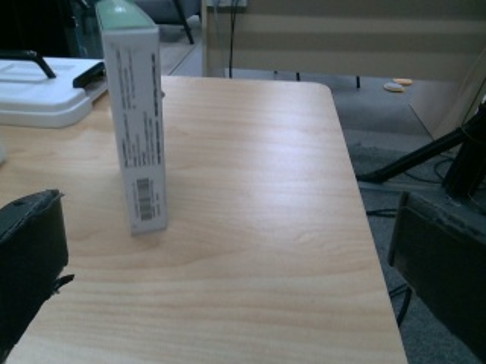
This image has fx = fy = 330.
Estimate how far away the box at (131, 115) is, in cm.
19.1
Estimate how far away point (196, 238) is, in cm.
24.0
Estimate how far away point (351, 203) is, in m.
0.267
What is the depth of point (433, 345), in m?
0.786
